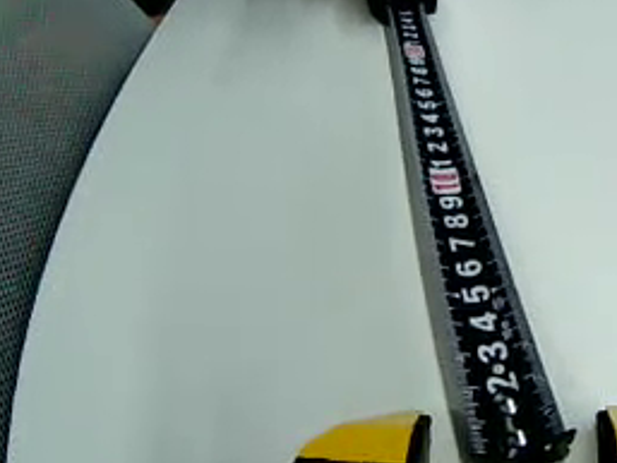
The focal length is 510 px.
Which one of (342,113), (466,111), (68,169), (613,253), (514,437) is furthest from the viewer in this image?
(68,169)

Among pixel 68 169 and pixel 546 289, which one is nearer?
pixel 546 289

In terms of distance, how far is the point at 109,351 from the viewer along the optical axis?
0.196 meters

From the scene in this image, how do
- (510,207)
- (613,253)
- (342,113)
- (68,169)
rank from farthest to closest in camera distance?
(68,169), (342,113), (510,207), (613,253)

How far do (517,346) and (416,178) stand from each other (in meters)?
0.083

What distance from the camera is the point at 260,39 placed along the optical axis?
13.00 inches

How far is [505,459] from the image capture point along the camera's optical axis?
0.355ft

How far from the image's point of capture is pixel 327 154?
22.6cm

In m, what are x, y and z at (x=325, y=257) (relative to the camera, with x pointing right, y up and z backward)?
(0.006, -0.010, -0.188)

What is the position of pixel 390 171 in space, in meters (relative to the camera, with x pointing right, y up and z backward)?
(0.033, 0.024, -0.205)

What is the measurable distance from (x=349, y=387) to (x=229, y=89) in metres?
0.202

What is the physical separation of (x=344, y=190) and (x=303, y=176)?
2.3cm

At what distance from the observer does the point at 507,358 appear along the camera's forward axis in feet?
0.410

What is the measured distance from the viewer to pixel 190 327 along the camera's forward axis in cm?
18.9

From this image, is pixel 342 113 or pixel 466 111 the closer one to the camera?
pixel 466 111

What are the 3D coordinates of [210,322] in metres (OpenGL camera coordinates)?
(-0.038, -0.033, -0.188)

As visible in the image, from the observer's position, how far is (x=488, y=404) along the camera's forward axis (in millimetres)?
118

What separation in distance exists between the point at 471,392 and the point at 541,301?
44mm

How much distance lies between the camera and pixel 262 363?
169 millimetres

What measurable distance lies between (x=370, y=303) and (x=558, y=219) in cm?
7.1

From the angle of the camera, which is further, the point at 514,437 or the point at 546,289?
the point at 546,289

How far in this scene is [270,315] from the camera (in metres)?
0.180

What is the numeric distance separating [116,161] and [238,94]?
0.084 metres
